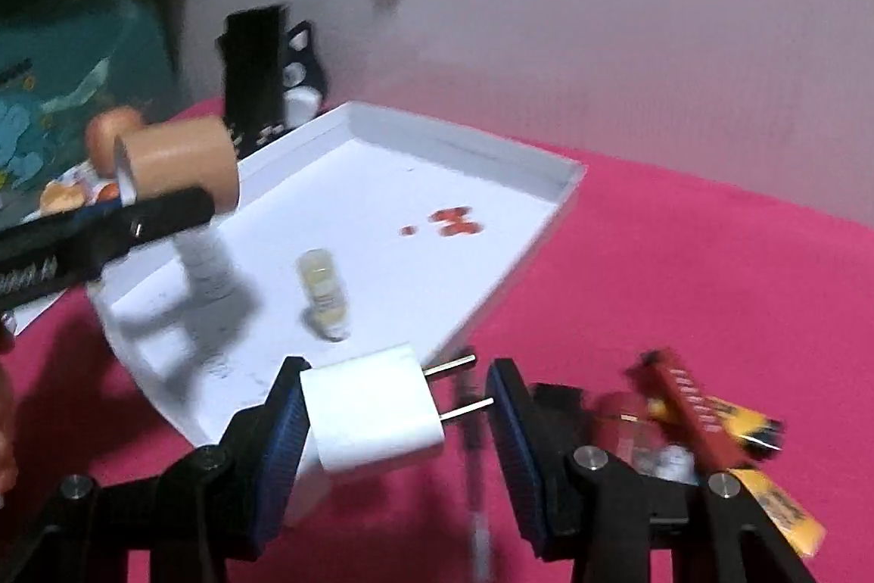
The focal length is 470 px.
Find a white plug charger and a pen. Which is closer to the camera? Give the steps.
White plug charger: at (366, 413), depth: about 9.8 cm
Pen: at (480, 500), depth: about 19.1 cm
Comparison: 9.8 < 19.1
Closer: white plug charger
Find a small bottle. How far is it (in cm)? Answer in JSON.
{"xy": [325, 296], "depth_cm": 24.3}
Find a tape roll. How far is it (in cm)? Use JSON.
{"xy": [188, 160], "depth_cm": 18.2}
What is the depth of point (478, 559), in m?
0.165
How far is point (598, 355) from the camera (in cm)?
24.2
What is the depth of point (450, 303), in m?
0.289
